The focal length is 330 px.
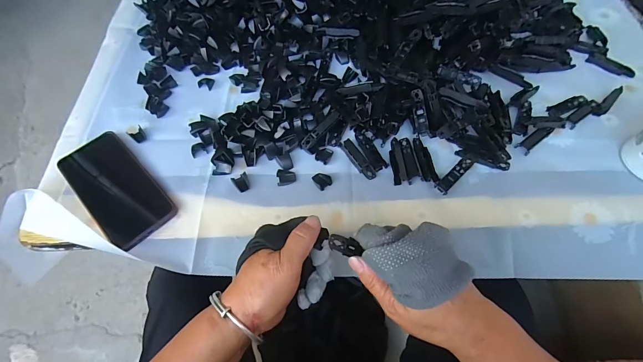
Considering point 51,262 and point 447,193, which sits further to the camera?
point 51,262

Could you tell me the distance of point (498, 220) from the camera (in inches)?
14.88

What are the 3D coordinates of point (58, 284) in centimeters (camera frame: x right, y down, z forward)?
(-64.6, 25.4, 81.1)

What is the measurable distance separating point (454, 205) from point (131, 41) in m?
0.551

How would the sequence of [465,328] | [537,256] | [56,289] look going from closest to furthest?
[465,328] → [537,256] → [56,289]

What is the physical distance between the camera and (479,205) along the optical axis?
38.8cm

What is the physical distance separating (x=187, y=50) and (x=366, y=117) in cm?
30.6

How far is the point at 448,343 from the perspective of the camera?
0.262 metres

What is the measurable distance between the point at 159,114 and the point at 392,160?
33.0 centimetres

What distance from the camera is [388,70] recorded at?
458 millimetres

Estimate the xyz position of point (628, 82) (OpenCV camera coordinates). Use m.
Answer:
(0.443, -0.142, 0.476)

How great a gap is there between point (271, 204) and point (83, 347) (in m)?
0.674

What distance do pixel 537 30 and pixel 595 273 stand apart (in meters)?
0.346

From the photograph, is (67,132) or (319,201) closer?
(319,201)

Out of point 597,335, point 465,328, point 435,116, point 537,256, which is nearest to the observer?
point 465,328

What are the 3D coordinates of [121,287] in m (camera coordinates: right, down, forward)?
(-0.491, 0.260, 0.809)

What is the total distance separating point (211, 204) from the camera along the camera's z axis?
0.397m

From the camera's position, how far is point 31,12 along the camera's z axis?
1.261 meters

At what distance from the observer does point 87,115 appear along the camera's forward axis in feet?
1.523

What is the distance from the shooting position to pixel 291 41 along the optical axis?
516 millimetres

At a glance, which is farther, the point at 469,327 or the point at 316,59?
the point at 316,59

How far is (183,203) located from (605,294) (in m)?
0.785

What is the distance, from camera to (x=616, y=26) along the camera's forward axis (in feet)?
1.756
